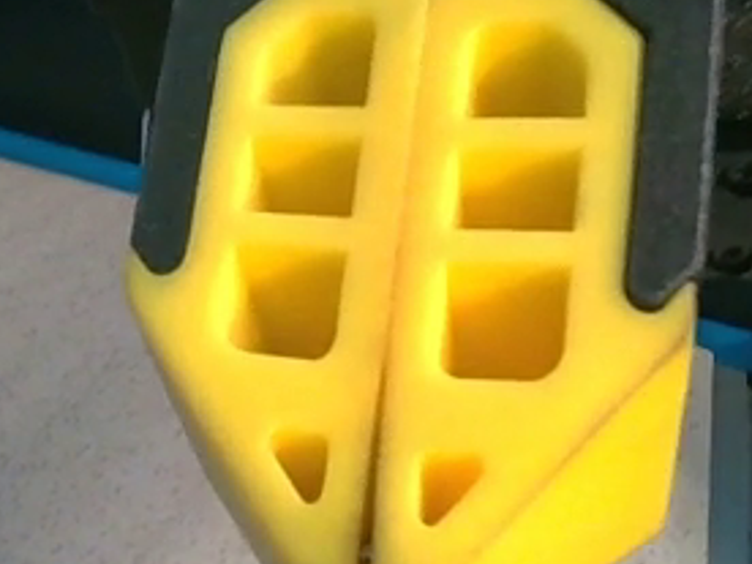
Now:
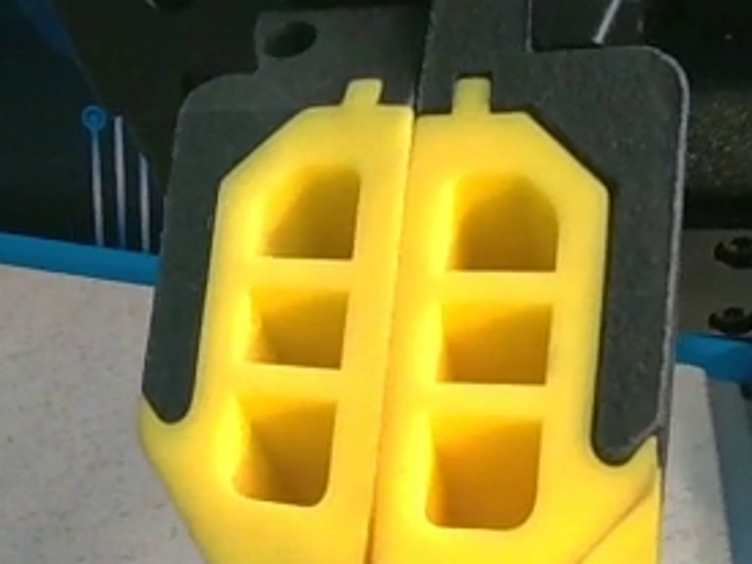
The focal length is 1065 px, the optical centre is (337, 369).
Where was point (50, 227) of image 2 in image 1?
[97, 142]
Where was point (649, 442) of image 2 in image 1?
moved
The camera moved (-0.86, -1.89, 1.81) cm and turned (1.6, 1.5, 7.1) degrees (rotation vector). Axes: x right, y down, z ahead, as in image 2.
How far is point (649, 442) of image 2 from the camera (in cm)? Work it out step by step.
In image 1: it moved, so can't triangulate
Estimated depth ~ 9.2 cm
